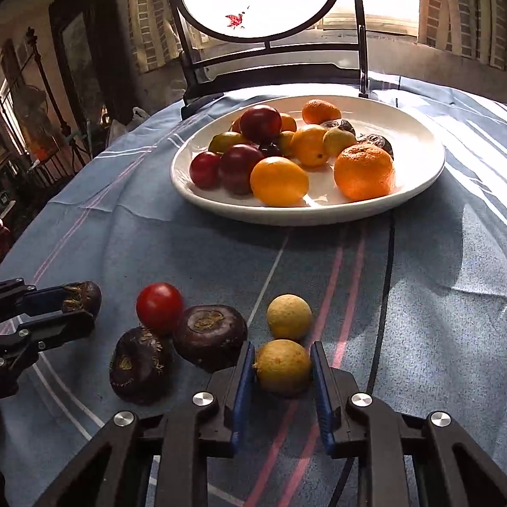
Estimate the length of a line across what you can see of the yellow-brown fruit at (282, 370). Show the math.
Physical size ≈ 2.5 cm
Opposite edges: (278, 394), (288, 340)
Size in pixels = sqrt((288 - 278)^2 + (394 - 340)^2) = 55 px
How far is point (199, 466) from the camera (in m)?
0.054
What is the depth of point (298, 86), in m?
0.444
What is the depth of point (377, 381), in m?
0.115
